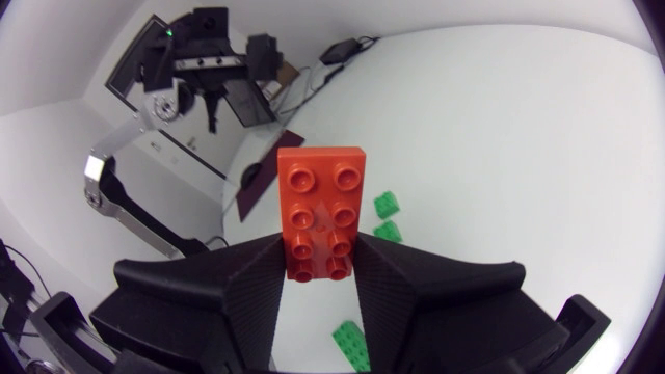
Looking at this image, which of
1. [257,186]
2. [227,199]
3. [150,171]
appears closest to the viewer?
[257,186]

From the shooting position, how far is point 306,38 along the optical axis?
130.5 centimetres

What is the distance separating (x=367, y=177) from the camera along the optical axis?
43.4cm

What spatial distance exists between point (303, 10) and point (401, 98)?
0.880 m

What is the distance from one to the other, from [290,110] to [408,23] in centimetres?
64.7

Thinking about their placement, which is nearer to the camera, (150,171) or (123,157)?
(123,157)

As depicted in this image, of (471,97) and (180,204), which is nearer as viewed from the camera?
(471,97)

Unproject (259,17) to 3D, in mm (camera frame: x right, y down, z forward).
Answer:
(-468, -1145, 1396)

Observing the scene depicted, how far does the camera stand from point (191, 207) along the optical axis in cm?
225.9

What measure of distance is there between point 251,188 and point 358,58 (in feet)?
2.153

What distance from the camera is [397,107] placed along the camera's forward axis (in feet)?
1.610

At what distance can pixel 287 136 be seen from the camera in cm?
87.9

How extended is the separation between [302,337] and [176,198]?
2.399 metres

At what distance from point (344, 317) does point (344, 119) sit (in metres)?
0.493

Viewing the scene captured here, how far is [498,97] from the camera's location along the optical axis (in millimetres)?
298

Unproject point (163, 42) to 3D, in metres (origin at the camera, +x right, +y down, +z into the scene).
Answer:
(-0.148, -0.123, 0.156)

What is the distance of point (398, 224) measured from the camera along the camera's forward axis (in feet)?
1.066

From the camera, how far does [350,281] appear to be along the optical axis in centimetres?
32.5

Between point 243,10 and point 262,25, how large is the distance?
0.211 metres

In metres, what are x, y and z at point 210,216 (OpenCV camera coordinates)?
(-1.263, 0.466, 2.403)

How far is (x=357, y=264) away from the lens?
93mm

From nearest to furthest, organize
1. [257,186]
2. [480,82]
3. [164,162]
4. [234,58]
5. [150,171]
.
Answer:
[234,58], [480,82], [257,186], [150,171], [164,162]

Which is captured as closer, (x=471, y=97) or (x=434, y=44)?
(x=471, y=97)
